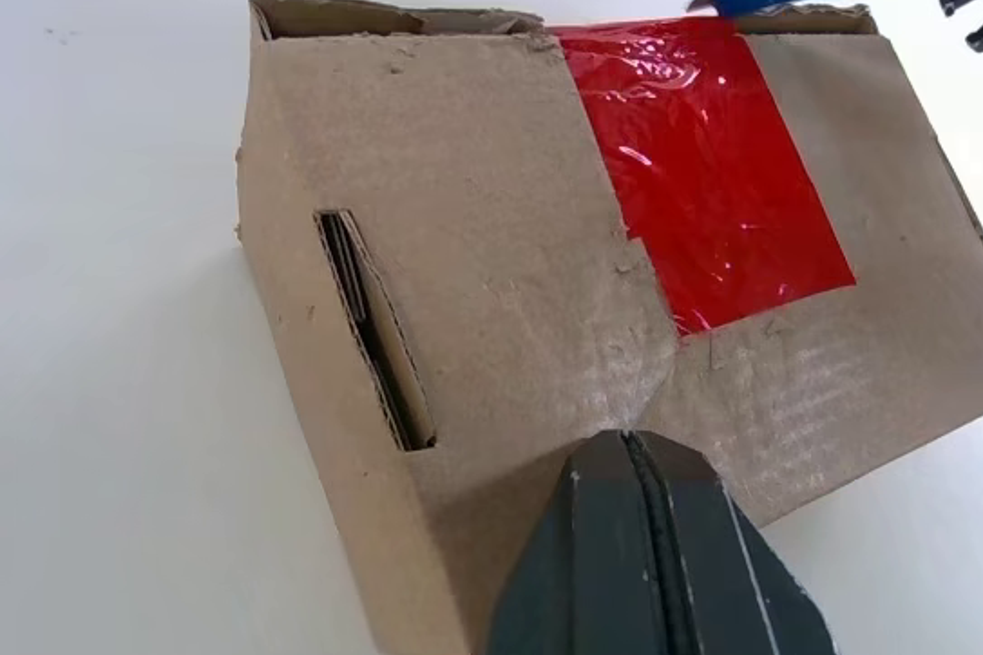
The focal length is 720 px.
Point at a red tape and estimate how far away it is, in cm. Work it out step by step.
Location: (706, 156)
Edge pixels: (640, 22), (764, 310)
Span in the image = √((764 - 640)² + (310 - 22)²) = 314 px
True span ≈ 5.7 cm
Depth = focal length × true span / span in the image = 720 × 5.7 / 314 = 13.1 cm
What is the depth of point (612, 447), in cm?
8.9
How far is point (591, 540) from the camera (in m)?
0.067
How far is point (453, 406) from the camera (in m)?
0.092
